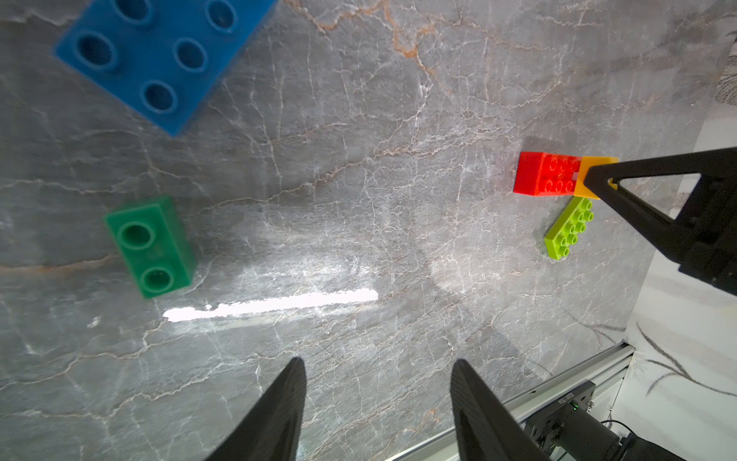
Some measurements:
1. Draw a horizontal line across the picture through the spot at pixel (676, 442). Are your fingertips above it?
yes
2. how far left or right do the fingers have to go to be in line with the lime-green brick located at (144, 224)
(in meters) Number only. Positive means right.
-0.077
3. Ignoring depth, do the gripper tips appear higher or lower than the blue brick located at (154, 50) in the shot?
lower
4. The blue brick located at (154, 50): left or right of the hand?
left
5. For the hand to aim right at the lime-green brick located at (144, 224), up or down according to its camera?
up
